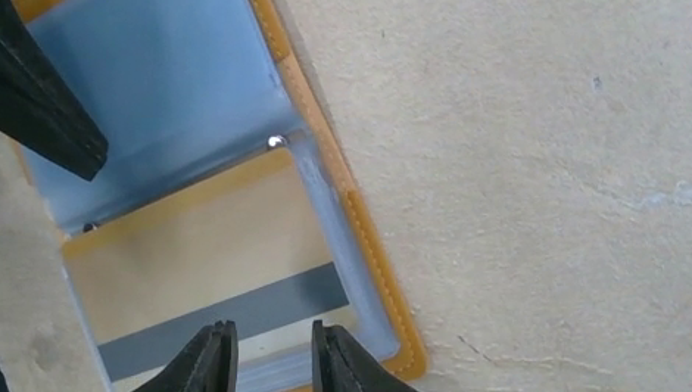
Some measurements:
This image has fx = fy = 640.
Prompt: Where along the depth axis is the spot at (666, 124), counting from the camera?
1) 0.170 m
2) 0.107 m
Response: 1

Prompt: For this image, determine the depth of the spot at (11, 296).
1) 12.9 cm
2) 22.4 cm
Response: 2

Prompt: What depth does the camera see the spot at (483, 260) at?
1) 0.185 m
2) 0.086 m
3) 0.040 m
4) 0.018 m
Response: 1

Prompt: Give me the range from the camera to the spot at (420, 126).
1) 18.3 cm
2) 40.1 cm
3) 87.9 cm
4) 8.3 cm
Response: 1

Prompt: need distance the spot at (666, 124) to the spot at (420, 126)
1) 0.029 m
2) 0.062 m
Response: 2

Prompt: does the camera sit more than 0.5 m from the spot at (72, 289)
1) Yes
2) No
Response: 2

